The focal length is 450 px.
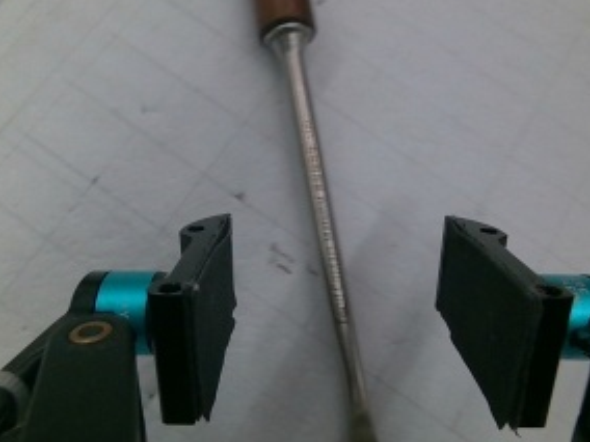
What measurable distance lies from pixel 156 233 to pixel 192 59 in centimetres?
5.5

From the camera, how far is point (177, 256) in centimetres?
12.5

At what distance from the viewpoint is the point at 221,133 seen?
134 mm

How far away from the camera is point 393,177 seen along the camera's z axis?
136 millimetres

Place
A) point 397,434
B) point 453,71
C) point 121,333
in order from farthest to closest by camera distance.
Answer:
point 453,71
point 397,434
point 121,333

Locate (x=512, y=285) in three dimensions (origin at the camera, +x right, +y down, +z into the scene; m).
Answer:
(0.034, 0.010, 0.071)

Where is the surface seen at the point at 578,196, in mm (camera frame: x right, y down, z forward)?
(88, -8, 140)

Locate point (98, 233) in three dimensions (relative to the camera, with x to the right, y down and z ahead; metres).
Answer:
(-0.054, 0.003, 0.124)

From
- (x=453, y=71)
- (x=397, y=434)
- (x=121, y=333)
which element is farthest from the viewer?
(x=453, y=71)

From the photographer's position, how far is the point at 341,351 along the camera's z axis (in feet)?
0.40

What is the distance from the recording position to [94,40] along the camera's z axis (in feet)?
0.45

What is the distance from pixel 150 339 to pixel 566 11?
16.9cm

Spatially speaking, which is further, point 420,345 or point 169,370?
point 420,345

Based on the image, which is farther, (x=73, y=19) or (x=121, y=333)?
(x=73, y=19)

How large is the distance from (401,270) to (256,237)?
0.04 metres

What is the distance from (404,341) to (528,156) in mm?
71

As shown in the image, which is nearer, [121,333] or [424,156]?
[121,333]

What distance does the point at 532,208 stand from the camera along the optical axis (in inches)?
5.43

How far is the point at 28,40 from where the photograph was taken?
135mm

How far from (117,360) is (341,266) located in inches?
3.03

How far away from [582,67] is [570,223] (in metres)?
0.06

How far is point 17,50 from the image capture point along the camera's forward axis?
5.26 inches

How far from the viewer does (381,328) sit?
0.13m
